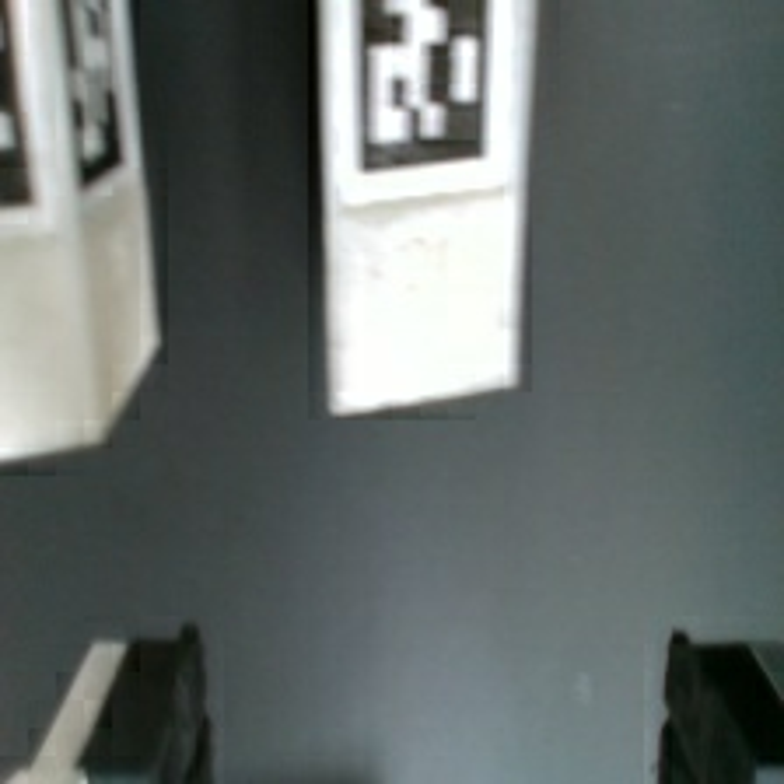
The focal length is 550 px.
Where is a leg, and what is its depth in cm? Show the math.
Pixel: (428, 194)
Edge pixels: (323, 208), (523, 208)
Size in the image = 523 − 323 = 200 px
Real size ≈ 3.1 cm
Depth = focal length × real size ÷ size in the image = 550 × 3.1 ÷ 200 = 8.5 cm
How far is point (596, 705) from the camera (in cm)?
14.6
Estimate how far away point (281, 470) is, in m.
0.12
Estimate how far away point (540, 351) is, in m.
0.12
